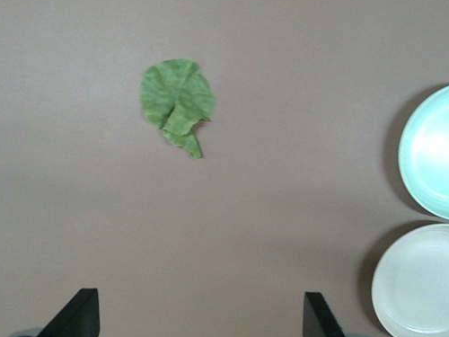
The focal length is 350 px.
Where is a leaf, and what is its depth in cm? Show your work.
Location: (177, 102)
Endpoints: (166, 140), (185, 59)
Size in pixels = sqrt((185 - 166)^2 + (140 - 59)^2) = 83 px
Real size: about 12.1 cm
Distance from the camera = focal length * real size / size in pixels = 350 * 12.1 / 83 = 51.0 cm
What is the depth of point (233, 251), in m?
0.55
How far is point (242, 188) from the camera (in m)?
0.53
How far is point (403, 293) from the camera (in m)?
0.54
